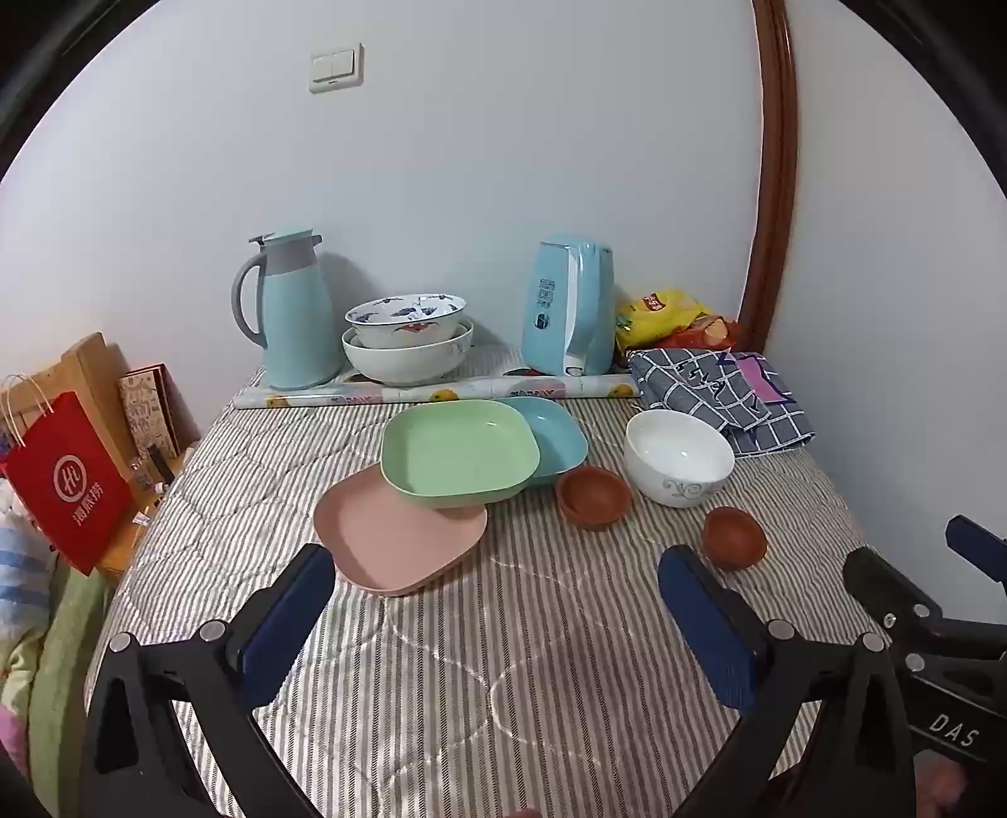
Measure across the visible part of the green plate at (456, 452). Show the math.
True size ≈ 14.6 cm
Edges: (381, 460), (537, 447)
Size in pixels = √((537 − 381)² + (460 − 447)²) = 157 px
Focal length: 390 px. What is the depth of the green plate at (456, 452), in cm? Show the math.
Depth = focal length × true size / size in pixels = 390 × 14.6 / 157 = 36.3 cm
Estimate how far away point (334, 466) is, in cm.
41.6
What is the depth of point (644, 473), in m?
0.348
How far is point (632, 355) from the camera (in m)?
0.515
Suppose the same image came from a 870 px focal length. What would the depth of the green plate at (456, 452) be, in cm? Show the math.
Depth = focal length × true size / size in pixels = 870 × 14.6 / 157 = 80.9 cm
